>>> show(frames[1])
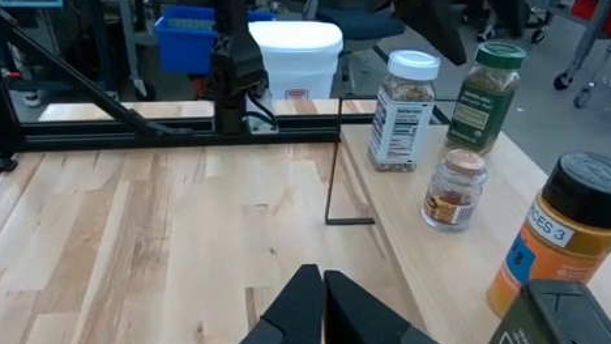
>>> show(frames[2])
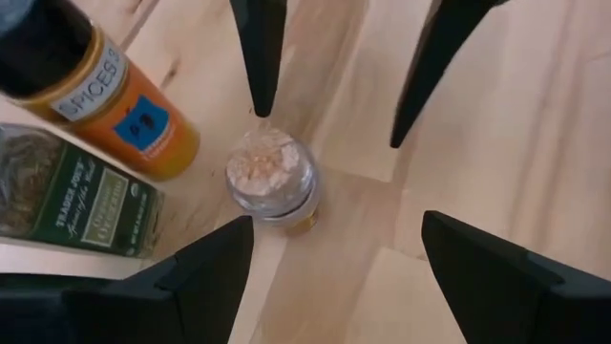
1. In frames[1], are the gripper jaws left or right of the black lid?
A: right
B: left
B
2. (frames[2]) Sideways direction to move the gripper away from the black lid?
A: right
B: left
A
